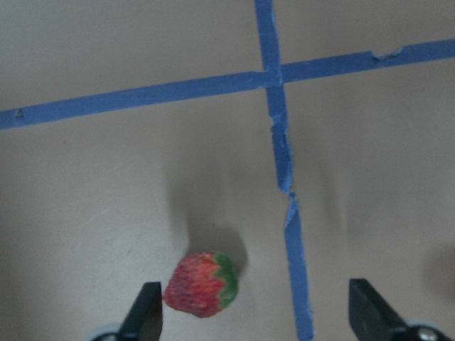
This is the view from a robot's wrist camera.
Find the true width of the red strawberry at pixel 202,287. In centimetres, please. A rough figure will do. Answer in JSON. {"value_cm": 3}
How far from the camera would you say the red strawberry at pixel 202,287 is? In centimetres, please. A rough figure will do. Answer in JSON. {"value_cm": 16}
